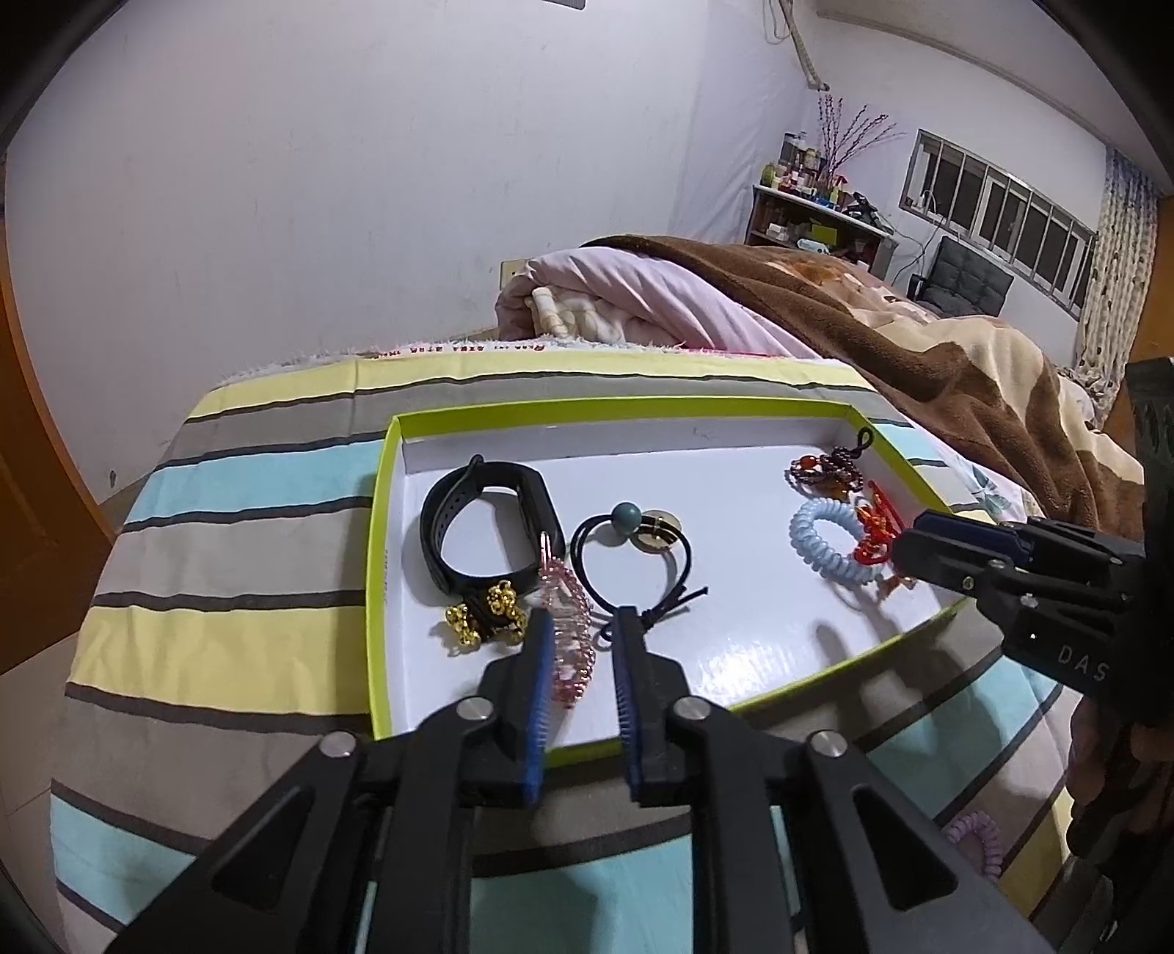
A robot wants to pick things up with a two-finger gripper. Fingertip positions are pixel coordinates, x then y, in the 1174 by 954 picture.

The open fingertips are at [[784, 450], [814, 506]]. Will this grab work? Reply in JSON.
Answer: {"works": false, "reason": "slips"}

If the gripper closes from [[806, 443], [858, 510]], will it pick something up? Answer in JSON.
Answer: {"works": true}

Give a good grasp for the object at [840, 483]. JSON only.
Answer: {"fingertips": [[815, 448], [849, 503]]}

